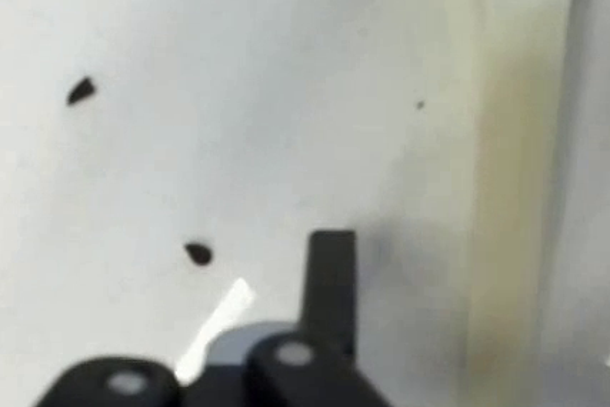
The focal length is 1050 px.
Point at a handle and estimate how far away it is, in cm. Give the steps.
Location: (525, 30)
Endpoints: (472, 231), (546, 237)
Size in pixels = √((546 − 472)² + (237 − 231)²) = 74 px
Actual size ≈ 1.2 cm
Depth = focal length × actual size ÷ size in pixels = 1050 × 1.2 ÷ 74 = 17.0 cm
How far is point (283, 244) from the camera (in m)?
0.173
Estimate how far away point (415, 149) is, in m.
0.169
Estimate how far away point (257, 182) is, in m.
0.170
